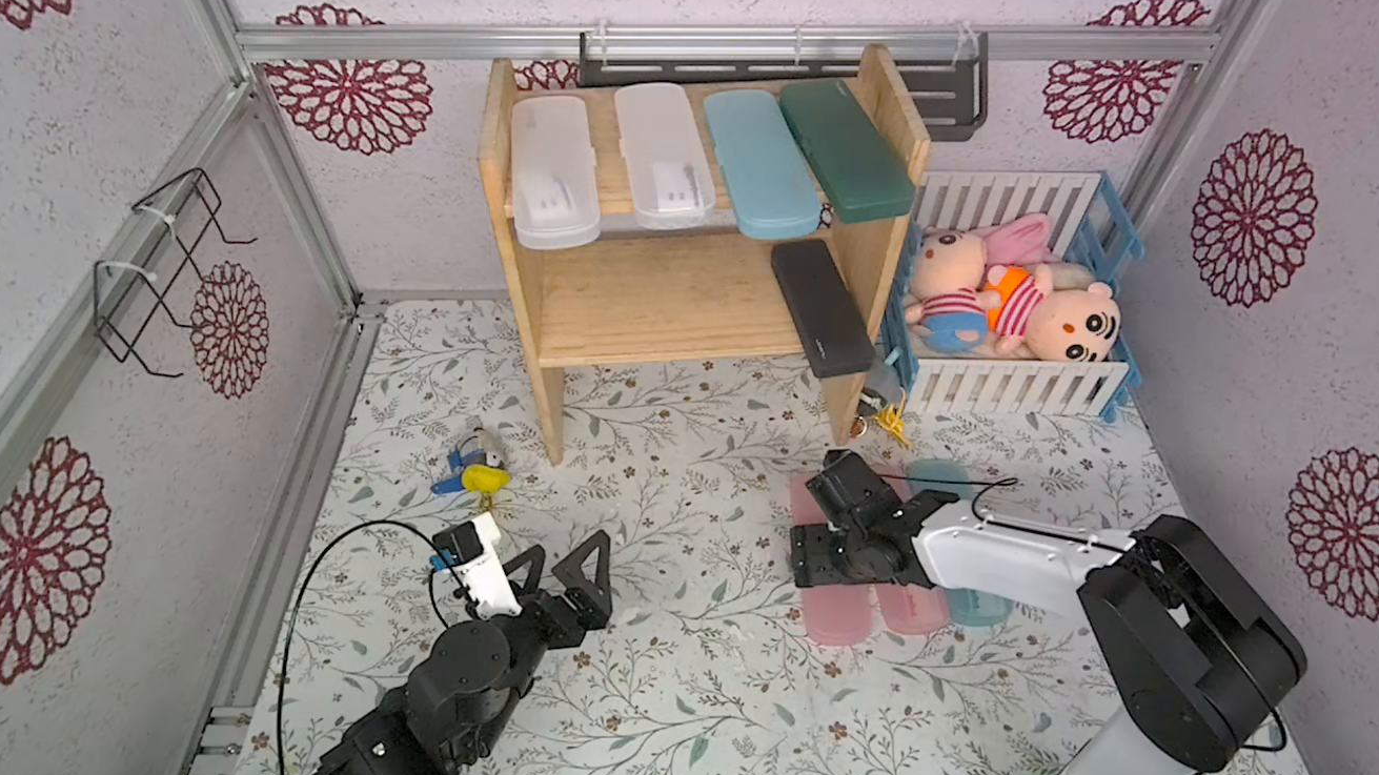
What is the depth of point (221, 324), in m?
0.96
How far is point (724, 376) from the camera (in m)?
1.14
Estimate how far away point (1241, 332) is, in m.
0.96
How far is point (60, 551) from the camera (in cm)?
71.0
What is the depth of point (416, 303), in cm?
124.2
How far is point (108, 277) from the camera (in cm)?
73.5
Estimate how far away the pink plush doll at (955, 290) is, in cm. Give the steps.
Edge pixels: (955, 230), (955, 351)
Physical span: about 16.8 cm
Apparent span = 351 - 230 = 121 px
Focal length: about 780 px
Depth = focal length * physical span / apparent span = 780 * 16.8 / 121 = 108.3 cm
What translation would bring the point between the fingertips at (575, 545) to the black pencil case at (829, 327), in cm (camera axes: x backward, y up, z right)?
-12.0, 22.0, 27.2
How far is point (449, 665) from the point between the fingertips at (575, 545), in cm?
21.6
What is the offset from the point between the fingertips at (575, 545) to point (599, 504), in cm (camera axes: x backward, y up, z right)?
-23.7, -0.1, -0.3
